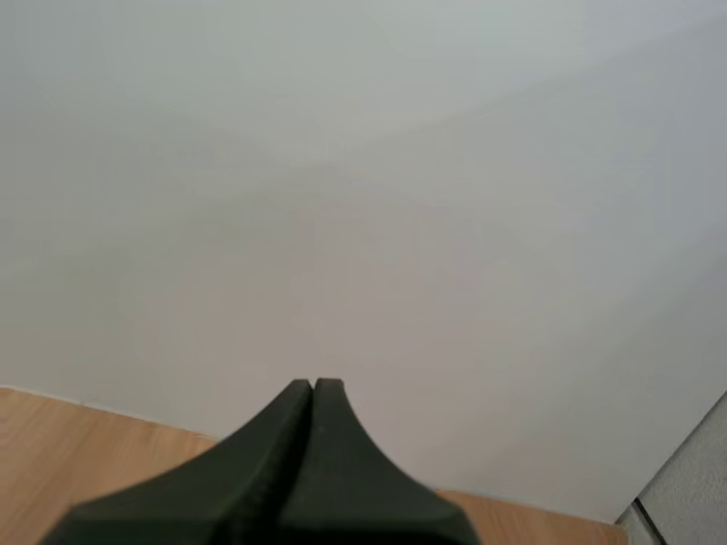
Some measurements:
point (483, 105) camera distance:
30.7 cm
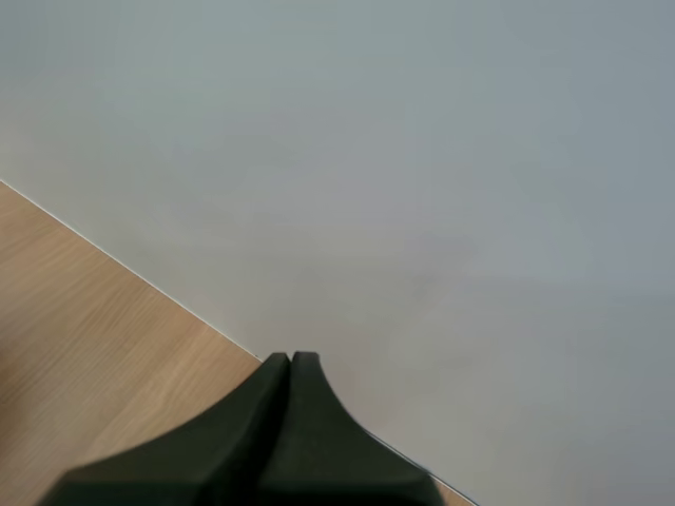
point (37, 180) camera distance:
39.2 cm
